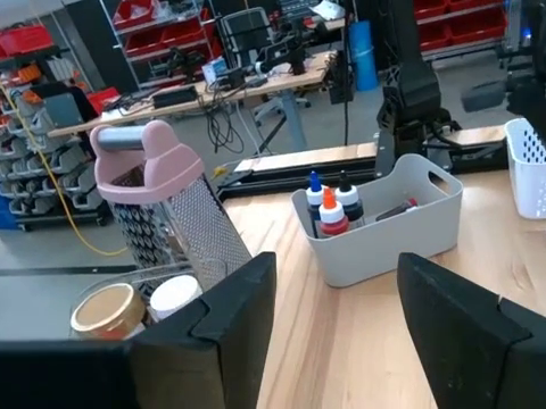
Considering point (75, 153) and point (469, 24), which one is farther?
point (469, 24)

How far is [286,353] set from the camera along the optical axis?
0.38 m

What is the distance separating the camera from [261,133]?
11.243 ft

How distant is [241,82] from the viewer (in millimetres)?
2116

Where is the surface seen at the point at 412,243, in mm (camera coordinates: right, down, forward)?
(163, 46, 418)

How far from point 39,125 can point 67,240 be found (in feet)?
2.81

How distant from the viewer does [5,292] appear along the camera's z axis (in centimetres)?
243.9

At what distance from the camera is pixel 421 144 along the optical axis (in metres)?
0.59

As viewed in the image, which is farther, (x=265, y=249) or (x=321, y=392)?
(x=265, y=249)

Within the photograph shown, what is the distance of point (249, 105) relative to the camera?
3.75 metres

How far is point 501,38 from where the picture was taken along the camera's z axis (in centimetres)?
360.5

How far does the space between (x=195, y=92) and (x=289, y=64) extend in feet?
1.88

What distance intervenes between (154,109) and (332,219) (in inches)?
78.92

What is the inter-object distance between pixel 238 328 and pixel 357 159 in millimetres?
660

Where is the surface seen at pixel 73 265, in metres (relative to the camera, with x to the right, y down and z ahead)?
(-1.287, 0.396, 2.493)

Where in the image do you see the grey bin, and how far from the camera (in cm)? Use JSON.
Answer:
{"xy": [377, 228], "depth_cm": 39.7}

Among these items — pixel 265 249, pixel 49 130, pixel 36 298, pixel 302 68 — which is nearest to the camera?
pixel 265 249

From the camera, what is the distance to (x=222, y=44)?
12.912 feet
